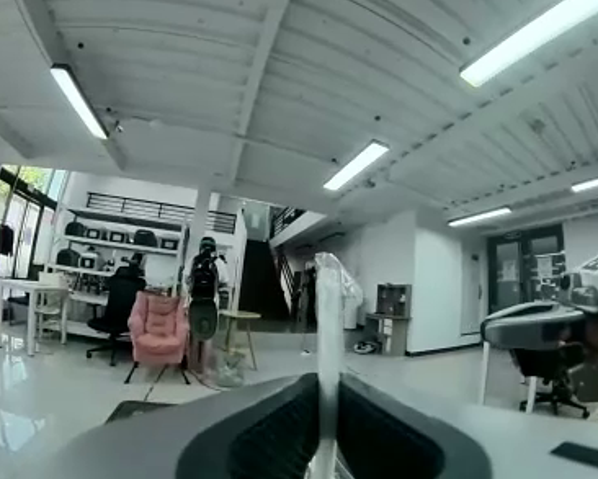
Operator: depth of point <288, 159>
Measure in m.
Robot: The depth is 3.498 m.
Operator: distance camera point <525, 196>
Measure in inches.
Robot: Looks like 117.2 in.
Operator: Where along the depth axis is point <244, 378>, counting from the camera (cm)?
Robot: Looks like 257.2 cm.
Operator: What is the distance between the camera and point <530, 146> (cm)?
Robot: It's roughly 214.2 cm from the lens.
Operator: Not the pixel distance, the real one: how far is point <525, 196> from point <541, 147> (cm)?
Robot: 119.4 cm
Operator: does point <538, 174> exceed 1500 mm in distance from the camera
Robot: Yes.
